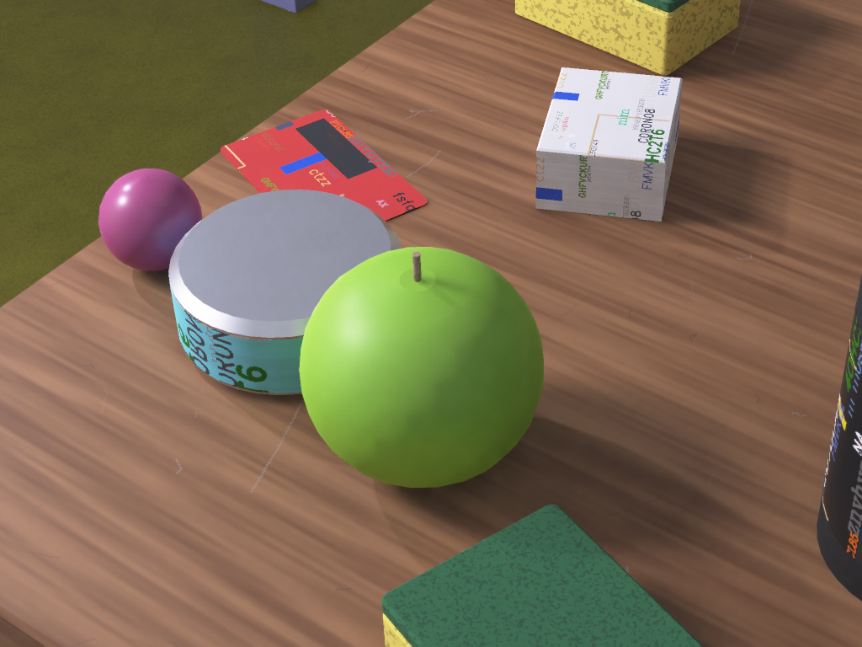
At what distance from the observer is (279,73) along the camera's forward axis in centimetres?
218.2

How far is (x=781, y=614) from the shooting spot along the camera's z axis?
1.629 feet

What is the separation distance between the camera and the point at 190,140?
2.068 m

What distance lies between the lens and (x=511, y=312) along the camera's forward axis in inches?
20.14

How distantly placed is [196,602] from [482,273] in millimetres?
138

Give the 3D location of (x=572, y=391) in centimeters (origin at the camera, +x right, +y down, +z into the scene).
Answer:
(5.0, 2.4, 57.5)

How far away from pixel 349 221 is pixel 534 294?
0.077 meters

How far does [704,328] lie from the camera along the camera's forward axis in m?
0.599

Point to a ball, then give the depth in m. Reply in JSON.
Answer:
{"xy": [147, 217], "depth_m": 0.608}

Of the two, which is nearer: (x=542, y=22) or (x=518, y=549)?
(x=518, y=549)

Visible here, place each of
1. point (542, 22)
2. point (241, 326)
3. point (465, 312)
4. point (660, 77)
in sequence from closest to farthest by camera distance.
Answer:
point (465, 312) < point (241, 326) < point (660, 77) < point (542, 22)

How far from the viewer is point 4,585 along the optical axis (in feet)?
1.693

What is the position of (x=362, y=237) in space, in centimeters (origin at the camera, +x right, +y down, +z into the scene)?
(-2.5, -3.2, 59.0)

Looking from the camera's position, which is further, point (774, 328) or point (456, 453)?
point (774, 328)

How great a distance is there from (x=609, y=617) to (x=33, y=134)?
1.756 m

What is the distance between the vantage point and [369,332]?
1.637ft

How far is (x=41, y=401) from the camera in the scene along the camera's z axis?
1.905 ft

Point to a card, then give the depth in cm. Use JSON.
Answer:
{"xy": [322, 164], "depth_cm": 68.6}
